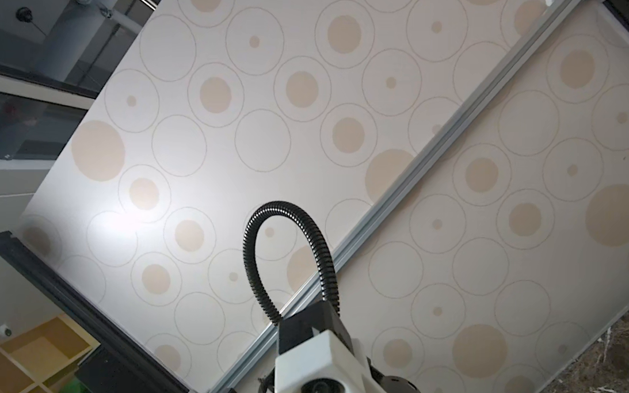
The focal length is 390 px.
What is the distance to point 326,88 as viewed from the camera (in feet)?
2.342

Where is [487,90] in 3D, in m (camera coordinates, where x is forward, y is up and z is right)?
(0.657, 0.165, 0.293)

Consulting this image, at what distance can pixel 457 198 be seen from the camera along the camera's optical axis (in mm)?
695

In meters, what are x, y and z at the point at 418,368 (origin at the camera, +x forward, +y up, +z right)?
(0.721, -0.318, 0.206)

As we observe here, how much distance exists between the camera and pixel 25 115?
244.2cm

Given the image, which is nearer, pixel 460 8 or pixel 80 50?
pixel 460 8

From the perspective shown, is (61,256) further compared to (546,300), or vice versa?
(61,256)

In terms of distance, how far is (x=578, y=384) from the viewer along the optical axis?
58.2 centimetres

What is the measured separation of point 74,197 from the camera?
0.782 metres

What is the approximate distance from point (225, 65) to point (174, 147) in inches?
6.71

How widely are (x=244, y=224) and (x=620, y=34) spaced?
2.364 feet

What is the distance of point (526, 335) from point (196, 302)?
643 mm

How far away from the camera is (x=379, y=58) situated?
700mm

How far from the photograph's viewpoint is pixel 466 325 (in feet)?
2.314

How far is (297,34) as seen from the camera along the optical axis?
0.715 m

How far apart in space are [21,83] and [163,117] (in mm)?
1795

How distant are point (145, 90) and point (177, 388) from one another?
1.784 ft

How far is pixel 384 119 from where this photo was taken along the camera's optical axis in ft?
2.310

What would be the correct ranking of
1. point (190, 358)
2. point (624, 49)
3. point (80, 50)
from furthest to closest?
point (80, 50)
point (190, 358)
point (624, 49)

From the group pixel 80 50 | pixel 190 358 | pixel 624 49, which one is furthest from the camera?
pixel 80 50

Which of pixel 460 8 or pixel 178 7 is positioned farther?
pixel 178 7

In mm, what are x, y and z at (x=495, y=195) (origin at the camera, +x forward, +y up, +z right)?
(687, 0, 330)

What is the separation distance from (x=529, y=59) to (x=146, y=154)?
27.70 inches
